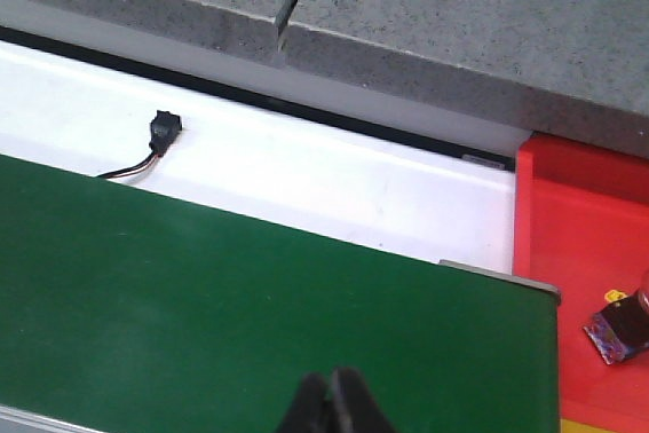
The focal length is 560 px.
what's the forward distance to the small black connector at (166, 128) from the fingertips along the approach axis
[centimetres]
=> 38.0cm
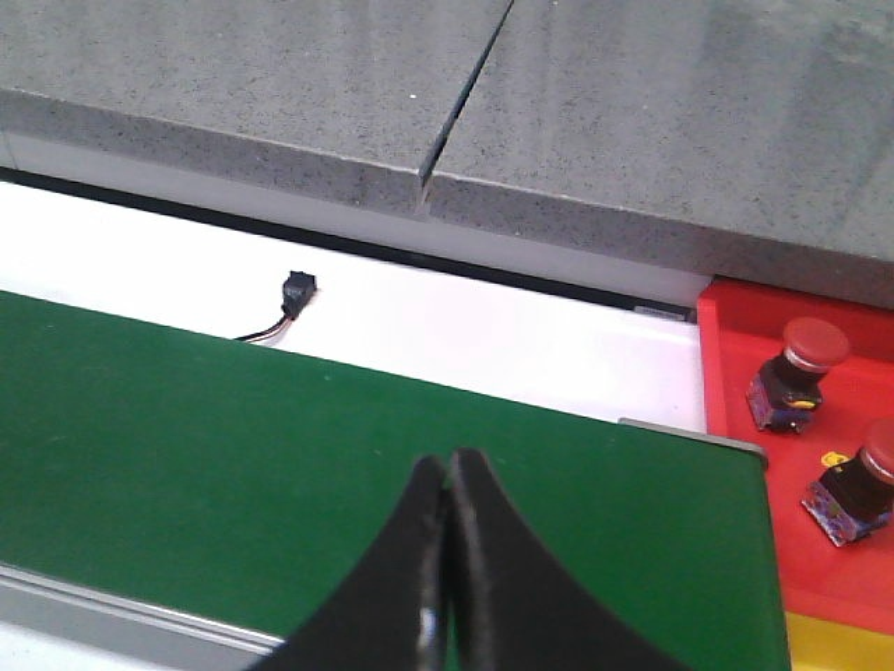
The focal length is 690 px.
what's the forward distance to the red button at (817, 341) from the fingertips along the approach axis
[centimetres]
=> 28.7cm
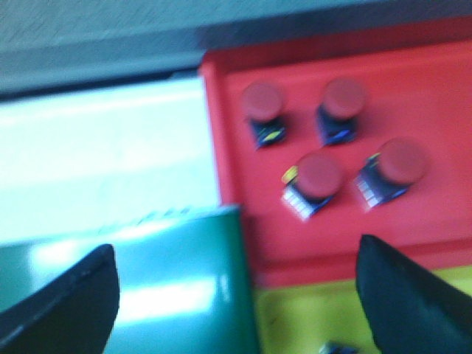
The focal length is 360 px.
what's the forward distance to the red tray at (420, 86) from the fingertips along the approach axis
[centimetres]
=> 29.4cm
